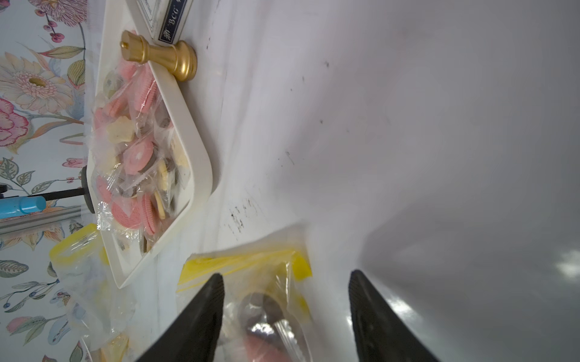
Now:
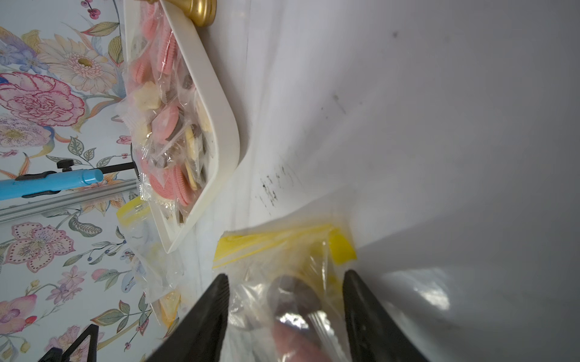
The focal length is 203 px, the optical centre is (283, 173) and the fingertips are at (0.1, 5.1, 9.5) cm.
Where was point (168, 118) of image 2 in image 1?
[142, 152]
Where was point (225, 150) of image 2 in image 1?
[199, 182]
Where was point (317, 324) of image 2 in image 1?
[281, 331]
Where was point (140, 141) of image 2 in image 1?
[107, 171]
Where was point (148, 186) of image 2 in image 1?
[109, 215]
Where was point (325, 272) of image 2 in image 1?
[288, 288]
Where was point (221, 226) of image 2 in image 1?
[187, 253]
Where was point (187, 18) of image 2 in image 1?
[170, 75]
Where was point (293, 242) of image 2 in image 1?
[263, 263]
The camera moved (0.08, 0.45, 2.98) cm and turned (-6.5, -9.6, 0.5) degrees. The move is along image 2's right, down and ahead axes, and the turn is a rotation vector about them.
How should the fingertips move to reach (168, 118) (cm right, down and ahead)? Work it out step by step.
In image 1: (142, 152)
Lens distortion: small
Without the rotation = (142, 152) rotated by (6.5, 9.6, -0.5) degrees = (185, 132)
Shift in x = 185 − 168 = 17 px
Pixels from centre = 185 − 283 = -98 px
Depth = (focal length × move right − pixels from centre × move ahead) ÷ shift = (203 × 0.08 − (-98) × 2.98) ÷ 17 = (16.24 − (-292.04)) ÷ 17 = 308.28 ÷ 17 = 18.1 cm
Right of the camera ≈ -10.3 cm
Down from the camera ≈ -4.6 cm
Offset = (right, down, depth) − fingertips = (-10.3, -4.6, 18.1) − (0.1, 5.1, 9.5) = (-10.4, -9.7, 8.6) cm
Would closing now pinch that exact spot? no
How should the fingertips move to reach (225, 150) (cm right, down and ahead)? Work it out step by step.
In image 1: (199, 182)
Lens distortion: small
Without the rotation = (199, 182) rotated by (6.5, 9.6, -0.5) degrees = (237, 160)
Shift in x = 237 − 225 = 12 px
Pixels from centre = 237 − 283 = -46 px
Depth = (focal length × move right − pixels from centre × move ahead) ÷ shift = (203 × 0.08 − (-46) × 2.98) ÷ 12 = (16.24 − (-137.08)) ÷ 12 = 153.32 ÷ 12 = 12.8 cm
Right of the camera = (x − centre x) × depth ÷ focal length = (225 − 283) × 12.8 ÷ 203 = -3.7 cm
Down from the camera = (y − centre y) × depth ÷ focal length = (150 − 173) × 12.8 ÷ 203 = -1.5 cm
Offset = (right, down, depth) − fingertips = (-3.7, -1.5, 12.8) − (0.1, 5.1, 9.5) = (-3.8, -6.6, 3.3) cm
Would closing now pinch that exact spot? no
